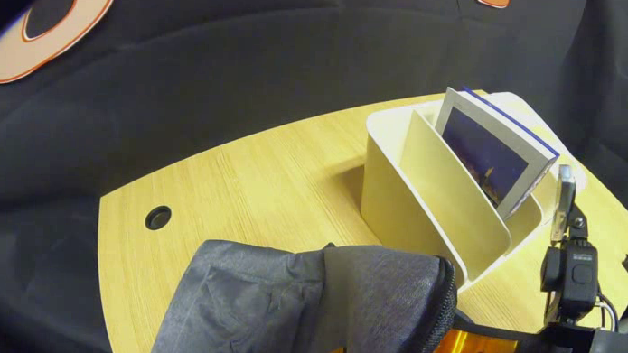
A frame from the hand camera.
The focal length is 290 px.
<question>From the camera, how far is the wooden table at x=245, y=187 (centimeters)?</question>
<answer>52.9 cm from the camera.</answer>
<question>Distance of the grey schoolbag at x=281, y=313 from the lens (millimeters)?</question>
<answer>308 mm or so.</answer>
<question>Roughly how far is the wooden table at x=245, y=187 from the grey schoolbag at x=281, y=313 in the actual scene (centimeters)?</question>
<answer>Approximately 28.8 cm.</answer>
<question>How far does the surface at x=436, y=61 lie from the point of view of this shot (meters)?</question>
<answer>Roughly 0.671 m from the viewpoint.</answer>
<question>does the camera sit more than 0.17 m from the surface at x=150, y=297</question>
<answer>Yes.</answer>
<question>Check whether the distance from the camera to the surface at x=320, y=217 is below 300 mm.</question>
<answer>No.</answer>
